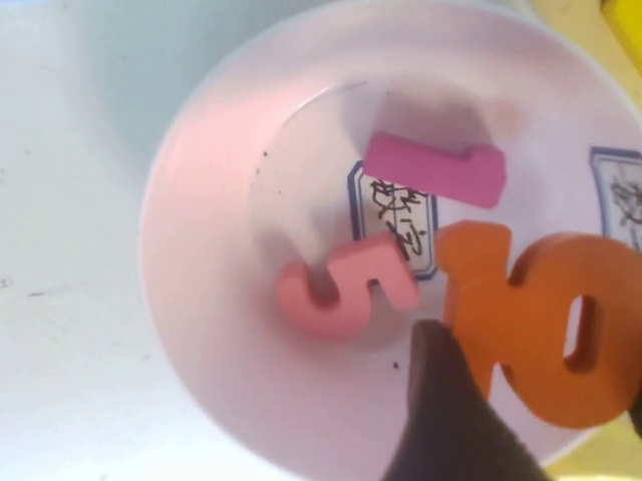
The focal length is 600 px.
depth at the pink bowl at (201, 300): 6.8 in
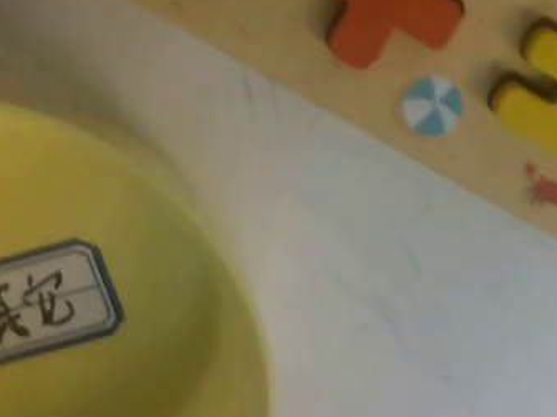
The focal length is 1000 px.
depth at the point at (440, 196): 9.4 in
